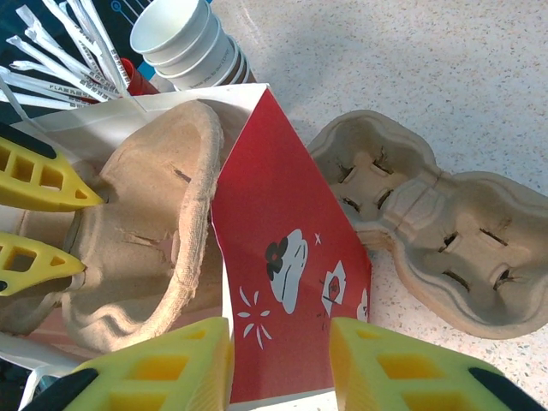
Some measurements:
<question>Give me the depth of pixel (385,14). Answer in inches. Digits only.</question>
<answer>18.0</answer>
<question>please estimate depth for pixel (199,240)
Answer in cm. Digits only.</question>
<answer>11.0</answer>
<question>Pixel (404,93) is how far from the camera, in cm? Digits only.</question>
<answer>39.9</answer>
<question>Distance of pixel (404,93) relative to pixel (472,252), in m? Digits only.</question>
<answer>0.219</answer>
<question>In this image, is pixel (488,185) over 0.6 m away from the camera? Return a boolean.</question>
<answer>false</answer>
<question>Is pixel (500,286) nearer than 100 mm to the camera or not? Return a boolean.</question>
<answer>false</answer>
